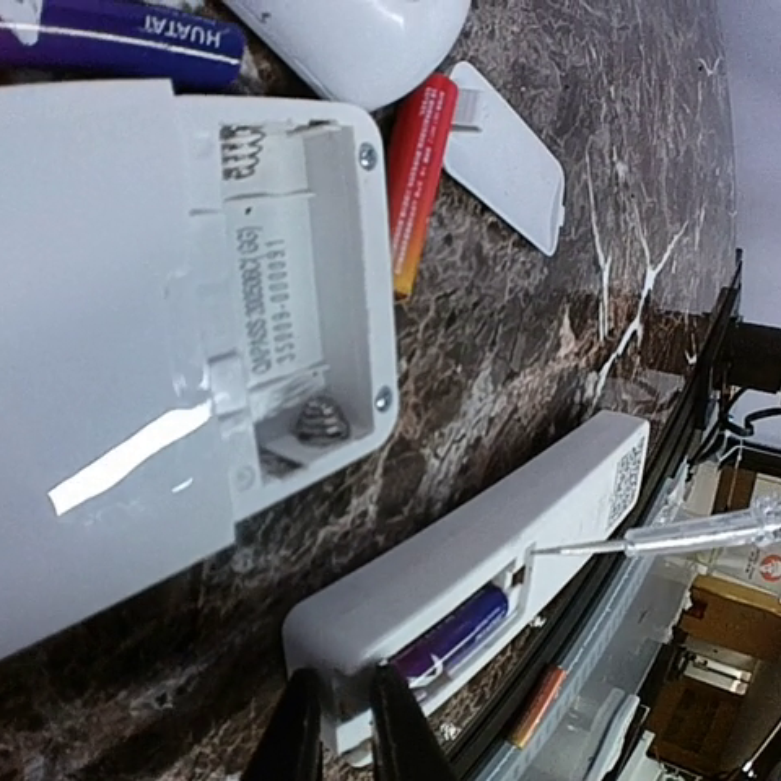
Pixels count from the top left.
- gripper tip distance to the purple battery at pixel (440, 650) (inches): 1
